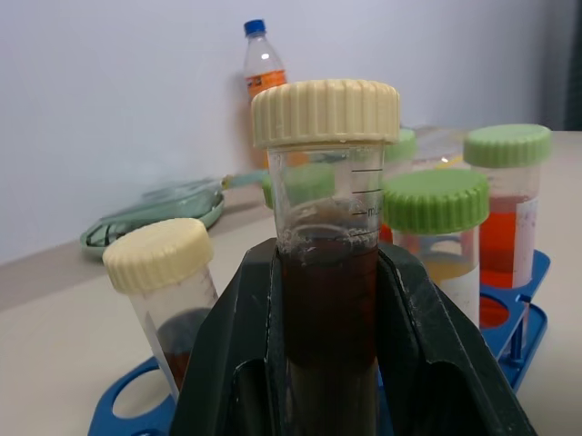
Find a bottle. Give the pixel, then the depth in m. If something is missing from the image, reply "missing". 265,68, 0.53 m
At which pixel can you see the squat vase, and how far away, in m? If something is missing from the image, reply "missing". missing
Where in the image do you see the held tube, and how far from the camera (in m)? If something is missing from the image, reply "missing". 326,236, 0.08 m
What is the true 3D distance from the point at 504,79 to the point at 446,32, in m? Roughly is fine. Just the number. 0.21
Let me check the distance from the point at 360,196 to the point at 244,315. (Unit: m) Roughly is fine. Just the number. 0.03
